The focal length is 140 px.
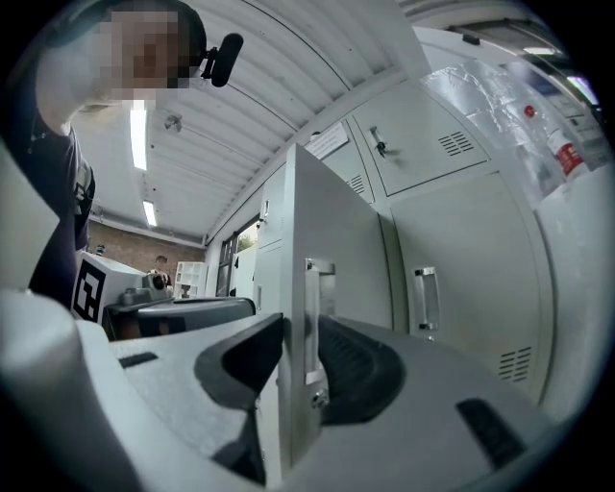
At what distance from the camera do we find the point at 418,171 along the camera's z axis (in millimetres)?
253

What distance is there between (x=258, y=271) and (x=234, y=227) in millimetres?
2844

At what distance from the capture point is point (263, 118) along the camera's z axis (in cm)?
125.8

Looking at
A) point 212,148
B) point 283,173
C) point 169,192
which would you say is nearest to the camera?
point 283,173

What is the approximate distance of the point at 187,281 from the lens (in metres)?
3.364

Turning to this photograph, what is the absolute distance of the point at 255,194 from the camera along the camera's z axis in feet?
7.126

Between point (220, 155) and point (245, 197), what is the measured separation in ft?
2.591

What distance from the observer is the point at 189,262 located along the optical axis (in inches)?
137.53

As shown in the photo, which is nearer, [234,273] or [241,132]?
[241,132]

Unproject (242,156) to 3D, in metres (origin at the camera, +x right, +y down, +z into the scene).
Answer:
(-0.792, -1.207, 1.706)

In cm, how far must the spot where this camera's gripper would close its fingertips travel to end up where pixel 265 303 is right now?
50.5

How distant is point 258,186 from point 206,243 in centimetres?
313.8

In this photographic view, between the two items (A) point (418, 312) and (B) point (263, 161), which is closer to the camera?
(A) point (418, 312)

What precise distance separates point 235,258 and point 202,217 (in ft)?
4.411

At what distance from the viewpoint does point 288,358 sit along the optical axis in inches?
3.73

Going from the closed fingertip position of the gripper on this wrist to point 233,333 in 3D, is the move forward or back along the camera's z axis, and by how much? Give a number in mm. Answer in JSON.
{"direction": "back", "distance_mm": 41}

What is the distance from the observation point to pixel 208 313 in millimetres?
102

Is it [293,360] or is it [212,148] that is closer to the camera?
[293,360]

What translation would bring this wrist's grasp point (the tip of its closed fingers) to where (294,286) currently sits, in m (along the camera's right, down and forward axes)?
(0.002, -0.022, 0.001)

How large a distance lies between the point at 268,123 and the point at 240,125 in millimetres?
320

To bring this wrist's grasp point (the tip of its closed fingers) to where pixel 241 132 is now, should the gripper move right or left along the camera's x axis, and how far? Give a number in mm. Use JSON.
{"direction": "left", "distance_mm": 690}

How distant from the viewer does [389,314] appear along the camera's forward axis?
23.4cm

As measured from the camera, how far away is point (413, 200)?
0.839 feet

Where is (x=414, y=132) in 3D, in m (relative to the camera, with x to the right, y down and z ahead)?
(0.294, -0.295, 0.262)

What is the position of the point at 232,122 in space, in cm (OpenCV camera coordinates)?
(-77.1, -137.2, 124.2)

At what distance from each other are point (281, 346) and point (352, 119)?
26.73 inches

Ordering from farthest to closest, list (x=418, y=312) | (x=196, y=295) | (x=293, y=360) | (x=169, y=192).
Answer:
(x=196, y=295), (x=169, y=192), (x=418, y=312), (x=293, y=360)
